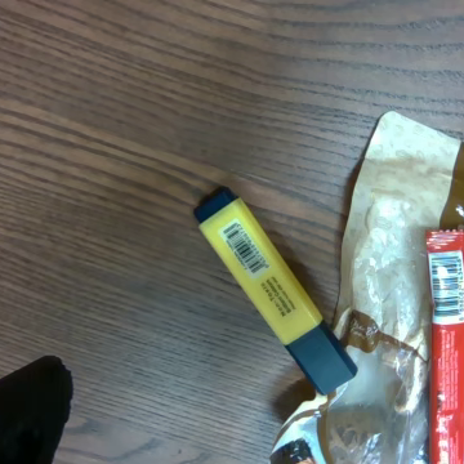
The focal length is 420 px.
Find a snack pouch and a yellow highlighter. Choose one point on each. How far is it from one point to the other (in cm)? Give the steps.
Snack pouch: pixel (435, 184), depth ≈ 20.3 cm
Yellow highlighter: pixel (231, 230), depth ≈ 20.4 cm
Gap across the image ≈ 10.1 cm
Depth gap = 20.4 - 20.3 = 0.1 cm
Total distance = sqrt(gap across the image^2 + depth gap^2) = sqrt(10.1^2 + 0.1^2) = 10.1 cm
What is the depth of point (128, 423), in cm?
24.3
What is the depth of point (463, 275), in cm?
18.6
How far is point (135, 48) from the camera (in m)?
0.201
